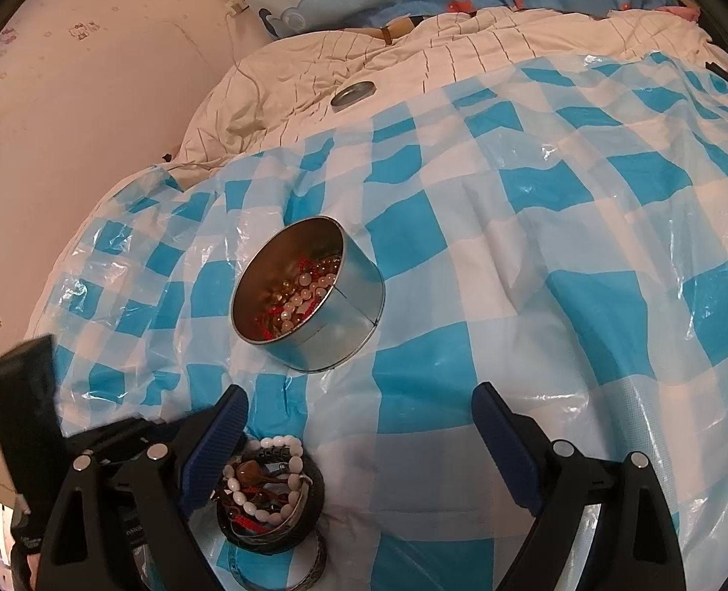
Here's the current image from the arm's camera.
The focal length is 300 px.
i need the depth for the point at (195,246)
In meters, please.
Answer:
0.316
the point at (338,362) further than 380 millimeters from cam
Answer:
no
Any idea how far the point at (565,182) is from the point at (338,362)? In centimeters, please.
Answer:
19.1
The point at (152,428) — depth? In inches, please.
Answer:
6.1
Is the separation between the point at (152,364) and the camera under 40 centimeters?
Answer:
yes
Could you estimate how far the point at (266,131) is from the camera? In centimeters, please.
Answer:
65.1
